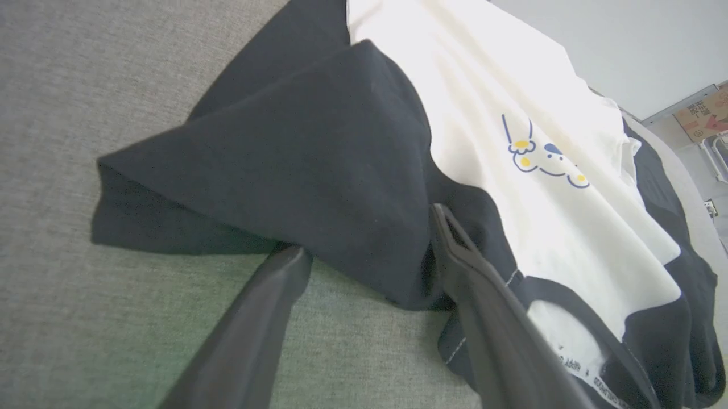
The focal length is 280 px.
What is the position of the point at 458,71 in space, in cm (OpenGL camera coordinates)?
(7.5, 9.5, -21.5)

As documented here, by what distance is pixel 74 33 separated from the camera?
116 millimetres

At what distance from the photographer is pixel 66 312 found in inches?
3.37

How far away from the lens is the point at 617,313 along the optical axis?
0.655ft

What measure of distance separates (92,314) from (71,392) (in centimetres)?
2.3

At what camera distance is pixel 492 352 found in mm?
64

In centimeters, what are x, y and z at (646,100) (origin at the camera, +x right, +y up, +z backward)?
(122.3, 40.1, -114.3)

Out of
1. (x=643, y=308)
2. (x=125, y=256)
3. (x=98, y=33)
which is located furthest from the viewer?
(x=643, y=308)

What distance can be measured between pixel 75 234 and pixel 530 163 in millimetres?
265

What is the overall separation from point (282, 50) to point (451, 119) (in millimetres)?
117

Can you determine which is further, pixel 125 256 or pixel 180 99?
pixel 180 99

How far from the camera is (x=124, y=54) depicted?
0.12m

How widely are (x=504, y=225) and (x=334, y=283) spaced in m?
0.12

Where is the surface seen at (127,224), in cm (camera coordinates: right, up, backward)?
(-8.6, -1.1, -10.1)

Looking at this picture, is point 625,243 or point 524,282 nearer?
point 524,282

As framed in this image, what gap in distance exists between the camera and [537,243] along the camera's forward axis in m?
0.19

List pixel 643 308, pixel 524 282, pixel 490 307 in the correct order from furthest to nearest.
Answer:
pixel 643 308 > pixel 524 282 > pixel 490 307

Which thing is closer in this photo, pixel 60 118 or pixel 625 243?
pixel 60 118

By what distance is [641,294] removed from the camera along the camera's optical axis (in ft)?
0.66

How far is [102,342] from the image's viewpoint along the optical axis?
0.09 m

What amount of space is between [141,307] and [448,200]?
15.0cm

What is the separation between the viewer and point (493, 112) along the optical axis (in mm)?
219
